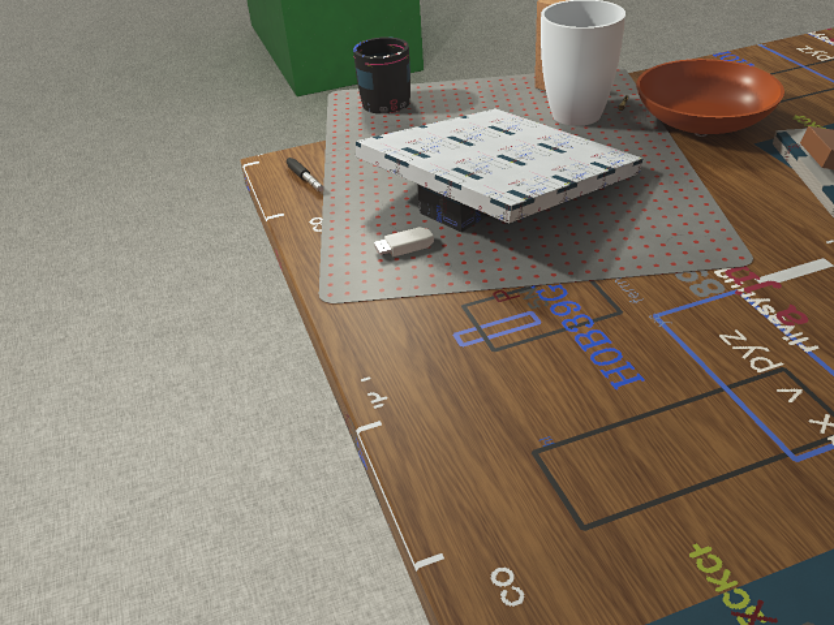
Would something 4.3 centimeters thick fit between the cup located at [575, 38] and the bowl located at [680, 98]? No.
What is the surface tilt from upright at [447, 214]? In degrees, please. 0
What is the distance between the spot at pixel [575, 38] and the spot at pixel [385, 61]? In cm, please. 18.0
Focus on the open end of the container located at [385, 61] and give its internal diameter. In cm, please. 4.7
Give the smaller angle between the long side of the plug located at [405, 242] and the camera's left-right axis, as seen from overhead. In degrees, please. 21
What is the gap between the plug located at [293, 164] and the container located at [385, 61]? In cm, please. 11.7
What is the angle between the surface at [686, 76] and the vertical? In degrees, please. 37
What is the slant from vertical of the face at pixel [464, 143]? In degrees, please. 78
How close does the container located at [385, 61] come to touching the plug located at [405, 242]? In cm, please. 22.1
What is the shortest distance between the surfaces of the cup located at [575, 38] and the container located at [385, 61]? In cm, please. 12.8
